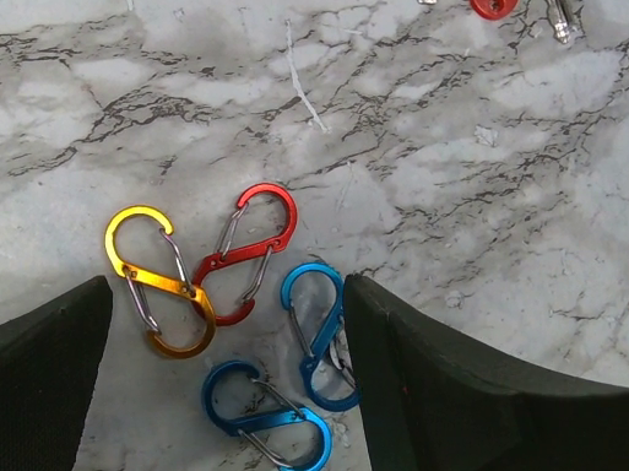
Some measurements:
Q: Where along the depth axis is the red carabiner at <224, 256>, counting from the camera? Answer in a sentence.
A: The distance between the lens and the red carabiner at <224, 256> is 15.8 cm.
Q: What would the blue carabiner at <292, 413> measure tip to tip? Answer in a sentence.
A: Measured along its longest side, the blue carabiner at <292, 413> is about 5.1 cm.
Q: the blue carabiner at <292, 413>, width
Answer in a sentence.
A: To grasp the blue carabiner at <292, 413>, the gripper must open about 1.8 cm.
